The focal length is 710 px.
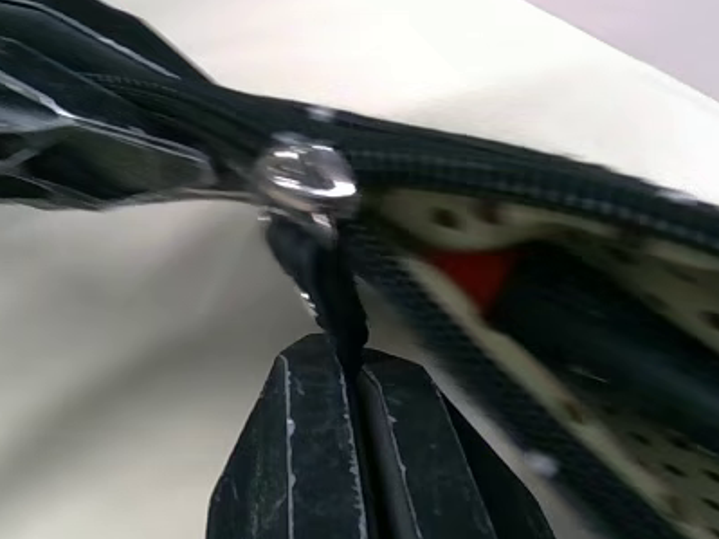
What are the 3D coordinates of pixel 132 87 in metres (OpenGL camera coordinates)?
(-0.030, 0.024, -0.092)

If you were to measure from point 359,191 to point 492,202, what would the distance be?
0.62 inches

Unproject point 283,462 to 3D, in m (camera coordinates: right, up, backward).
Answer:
(-0.007, -0.018, -0.065)

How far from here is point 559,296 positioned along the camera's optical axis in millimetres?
96

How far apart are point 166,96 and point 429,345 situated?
0.151ft

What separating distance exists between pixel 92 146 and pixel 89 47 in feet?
0.054

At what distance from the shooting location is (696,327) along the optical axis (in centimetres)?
9.2

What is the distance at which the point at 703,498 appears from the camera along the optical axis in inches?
3.44

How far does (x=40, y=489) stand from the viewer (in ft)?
0.469

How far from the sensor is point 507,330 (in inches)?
3.80

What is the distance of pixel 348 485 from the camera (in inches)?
2.51

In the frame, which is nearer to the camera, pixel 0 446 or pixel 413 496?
pixel 413 496

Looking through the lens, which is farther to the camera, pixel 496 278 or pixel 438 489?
pixel 496 278

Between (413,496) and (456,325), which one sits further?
(456,325)

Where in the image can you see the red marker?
(467, 276)

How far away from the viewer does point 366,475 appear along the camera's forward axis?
0.224 feet

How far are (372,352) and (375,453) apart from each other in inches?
0.83

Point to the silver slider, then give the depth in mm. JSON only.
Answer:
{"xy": [305, 173], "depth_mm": 82}

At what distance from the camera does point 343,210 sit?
3.07 inches
